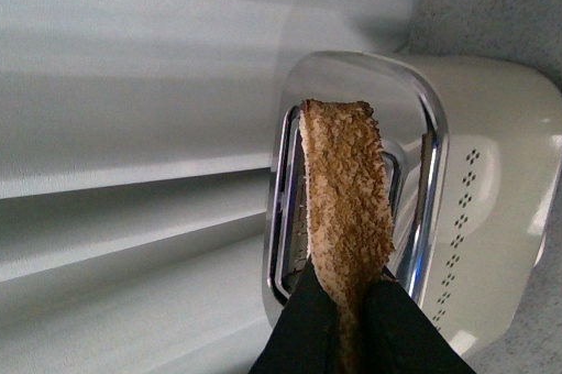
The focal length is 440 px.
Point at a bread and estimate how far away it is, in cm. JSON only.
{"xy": [349, 213], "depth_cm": 8.5}
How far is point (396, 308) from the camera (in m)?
0.075
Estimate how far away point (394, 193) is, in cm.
25.6
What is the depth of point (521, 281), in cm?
35.3
